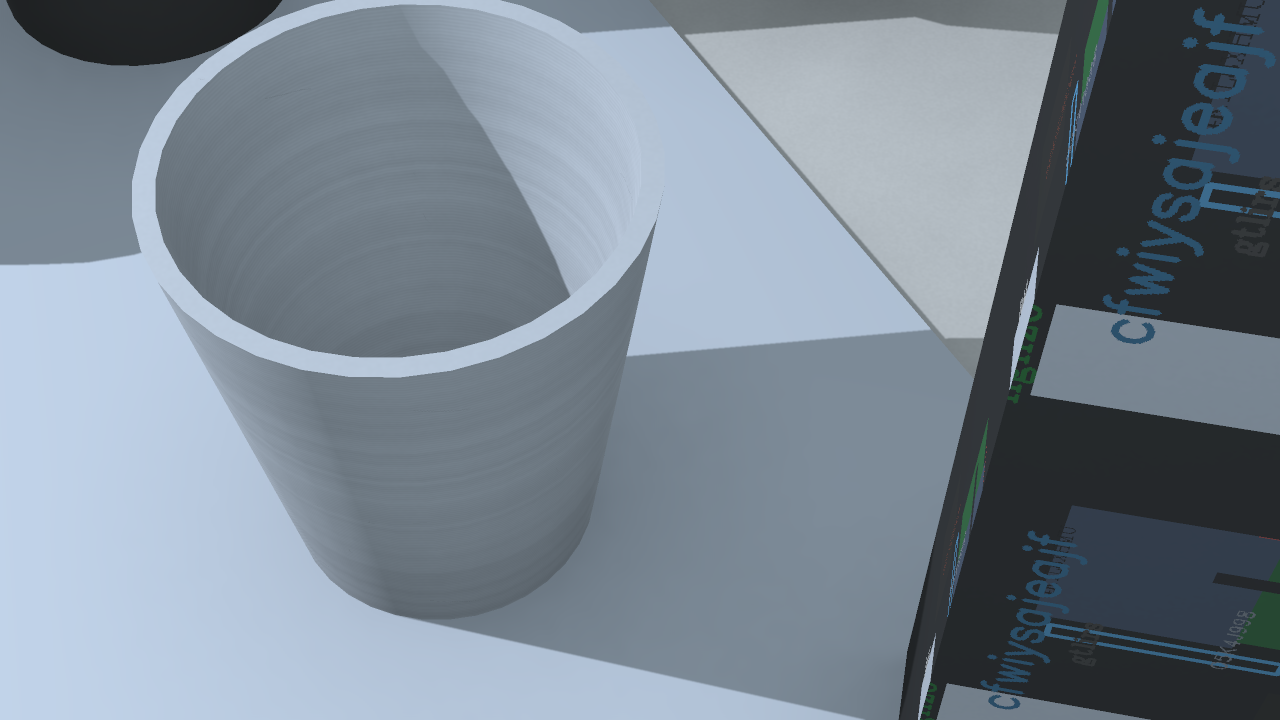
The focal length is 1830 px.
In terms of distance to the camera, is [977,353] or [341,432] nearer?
[341,432]

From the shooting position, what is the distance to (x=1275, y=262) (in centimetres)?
15.1

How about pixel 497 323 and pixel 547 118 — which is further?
pixel 497 323

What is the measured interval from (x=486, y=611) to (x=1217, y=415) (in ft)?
0.471

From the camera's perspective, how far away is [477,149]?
275 millimetres

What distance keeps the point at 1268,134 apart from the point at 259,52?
15.4 cm

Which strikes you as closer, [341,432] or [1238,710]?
[1238,710]

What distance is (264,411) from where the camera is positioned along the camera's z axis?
0.771 feet

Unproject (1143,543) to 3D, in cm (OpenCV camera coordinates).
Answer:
(5.1, 1.9, 18.6)

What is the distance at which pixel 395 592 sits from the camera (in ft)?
0.905

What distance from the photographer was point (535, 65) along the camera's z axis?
0.259 metres

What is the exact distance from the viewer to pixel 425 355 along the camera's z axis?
0.220m

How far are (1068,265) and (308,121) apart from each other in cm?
14.1

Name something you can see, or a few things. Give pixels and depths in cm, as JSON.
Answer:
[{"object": "cup", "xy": [406, 249], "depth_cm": 28.9}]

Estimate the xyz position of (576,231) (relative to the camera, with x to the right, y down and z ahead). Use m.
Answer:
(-0.009, -0.019, 0.273)

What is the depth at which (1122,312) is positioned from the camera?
0.523ft

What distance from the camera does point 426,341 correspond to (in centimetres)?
30.3

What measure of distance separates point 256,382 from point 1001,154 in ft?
0.570
